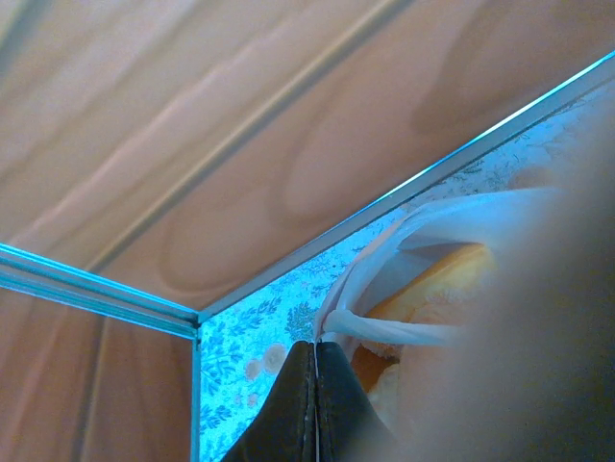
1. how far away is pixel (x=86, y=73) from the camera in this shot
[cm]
33.5 centimetres
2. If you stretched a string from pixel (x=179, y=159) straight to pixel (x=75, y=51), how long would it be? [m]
0.138 metres
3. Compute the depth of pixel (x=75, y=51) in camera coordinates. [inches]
12.6 inches
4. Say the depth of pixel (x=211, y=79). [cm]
36.1 centimetres
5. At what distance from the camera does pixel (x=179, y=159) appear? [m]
0.423 metres
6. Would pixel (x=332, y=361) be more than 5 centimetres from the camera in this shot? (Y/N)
Y
